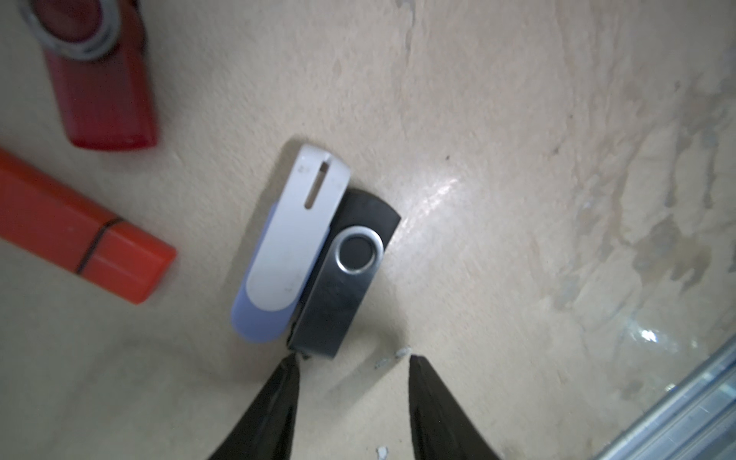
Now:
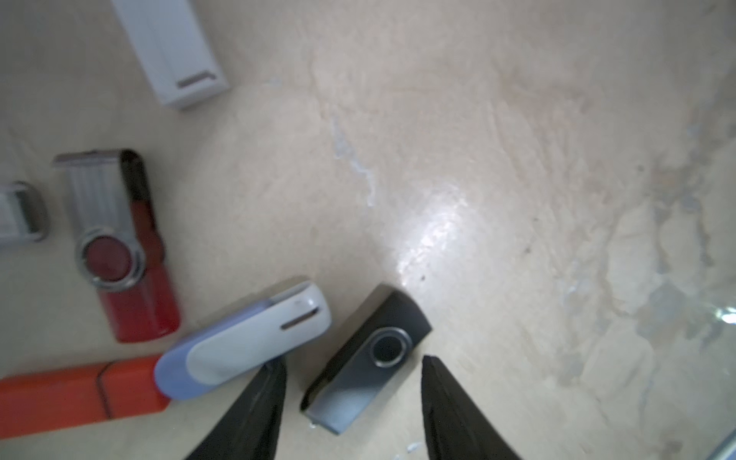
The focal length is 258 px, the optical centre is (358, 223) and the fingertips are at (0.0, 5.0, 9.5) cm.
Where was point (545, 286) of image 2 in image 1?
[564, 195]
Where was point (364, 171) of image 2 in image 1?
[407, 5]
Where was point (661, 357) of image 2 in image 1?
[646, 295]
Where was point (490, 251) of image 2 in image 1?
[521, 142]
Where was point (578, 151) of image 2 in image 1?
[628, 47]
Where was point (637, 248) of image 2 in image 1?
[654, 173]
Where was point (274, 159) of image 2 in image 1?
out of view
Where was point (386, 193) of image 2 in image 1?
[426, 40]
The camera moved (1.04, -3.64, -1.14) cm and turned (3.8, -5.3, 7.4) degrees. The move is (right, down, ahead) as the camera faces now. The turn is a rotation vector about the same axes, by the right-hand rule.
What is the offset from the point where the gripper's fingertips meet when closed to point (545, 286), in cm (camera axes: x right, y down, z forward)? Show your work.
Match in image 1: (564, 195)
Lens distortion: small
Without the rotation = (564, 195) rotated by (-3.8, 5.3, -7.4) degrees = (599, 181)
Disparity in y = 181 - 286 = -105 px
Pixels from centre = 181 - 223 = -42 px
Depth = (focal length * move down - pixels from centre * move ahead) / disparity = (258 * (-3.64) - (-42) * (-1.14)) / (-105) = (-939.12 - 47.88) / (-105) = -987 / (-105) = 9.4 cm
Right of the camera ~ 6.9 cm
Down from the camera ~ 2.1 cm
Offset = (right, down, depth) - fingertips = (6.9, 2.1, 9.4) - (0.0, 5.0, 9.5) = (6.9, -2.9, -0.1) cm
Between the fingers? no
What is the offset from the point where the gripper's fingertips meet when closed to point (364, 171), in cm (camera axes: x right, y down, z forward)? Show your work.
Match in image 1: (407, 5)
Lens distortion: small
Without the rotation = (407, 5) rotated by (-3.8, 5.3, -7.4) degrees = (402, 24)
Disparity in y = 24 - 171 = -147 px
Pixels from centre = 24 - 223 = -199 px
Depth = (focal length * move down - pixels from centre * move ahead) / disparity = (258 * (-3.64) - (-199) * (-1.14)) / (-147) = (-939.12 - 226.86) / (-147) = -1165.98 / (-147) = 7.9 cm
Right of the camera = (x - centre x) * depth / focal length = (364 - 358) * 7.9 / 258 = 0.2 cm
Down from the camera = (y - centre y) * depth / focal length = (171 - 223) * 7.9 / 258 = -1.6 cm
Offset = (right, down, depth) - fingertips = (0.2, -1.6, 7.9) - (0.0, 5.0, 9.5) = (0.2, -6.6, -1.6) cm
Between the fingers? no
